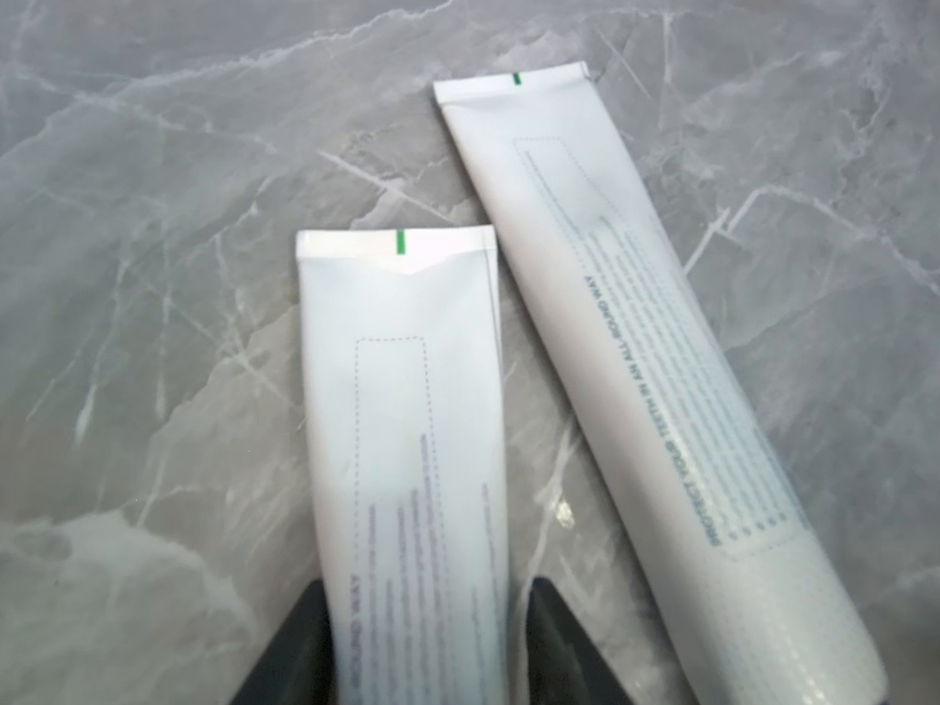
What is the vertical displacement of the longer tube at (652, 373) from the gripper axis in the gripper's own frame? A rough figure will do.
0.03 meters up

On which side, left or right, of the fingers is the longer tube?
right

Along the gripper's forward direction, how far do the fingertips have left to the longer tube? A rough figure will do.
0.03 meters

